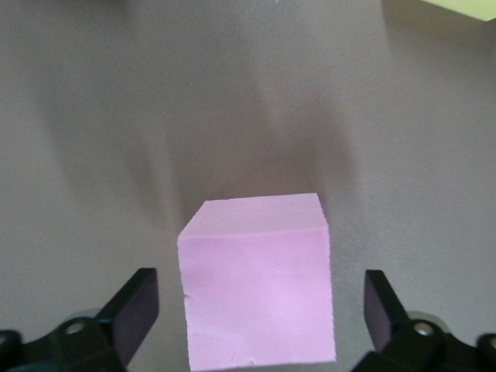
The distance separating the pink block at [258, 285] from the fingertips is 33 mm.
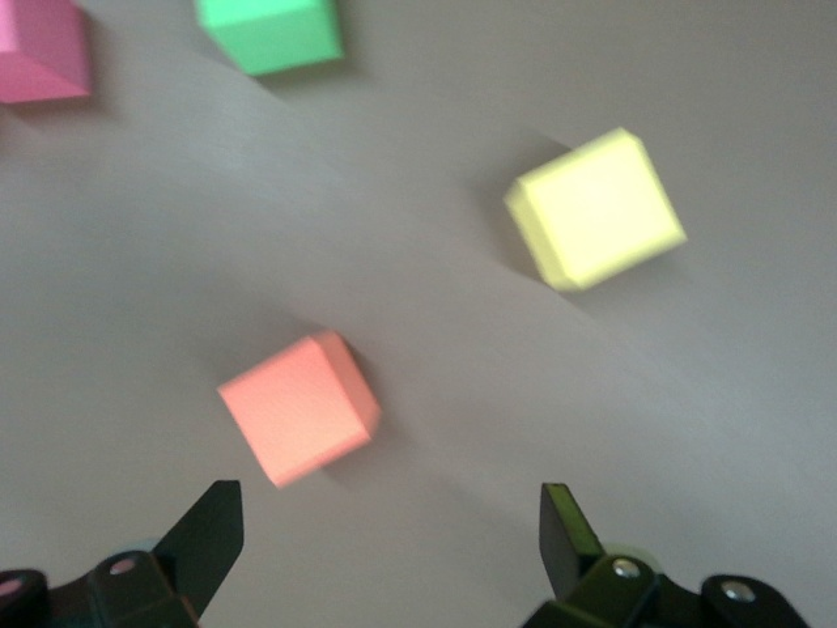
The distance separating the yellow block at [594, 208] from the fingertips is 186 mm.
